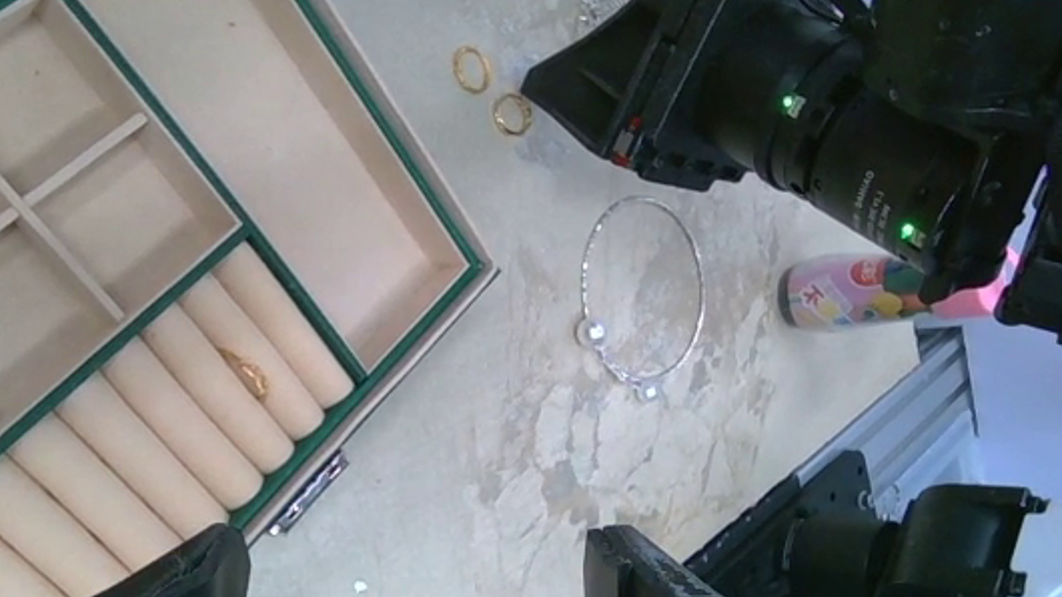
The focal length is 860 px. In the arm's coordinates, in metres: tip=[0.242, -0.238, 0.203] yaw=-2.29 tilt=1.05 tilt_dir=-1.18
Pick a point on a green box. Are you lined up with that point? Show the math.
Green box: pixel (233, 73)
Spot straight below the gripper: (157, 503)
Offset right in the picture ≈ 0.022 m
Offset up in the picture ≈ 0.140 m
Picture right, in the arm's axes = (cos(yaw), sin(yaw)) = (cos(-2.29), sin(-2.29)) = (-0.659, -0.752)
Picture up, in the arm's axes = (-sin(yaw), cos(yaw)) = (0.752, -0.659)
Move = offset right * picture right + offset up * picture up = 0.022 * (-0.659, -0.752) + 0.140 * (0.752, -0.659) = (0.091, -0.109) m
Target = tip + move = (0.242, -0.238) + (0.091, -0.109) = (0.333, -0.347) m
Distance to move = sqrt(0.091^2 + (-0.109)^2) = 0.142 m
Lined up (within 0.02 m)? 0.142 >= 0.02, so no
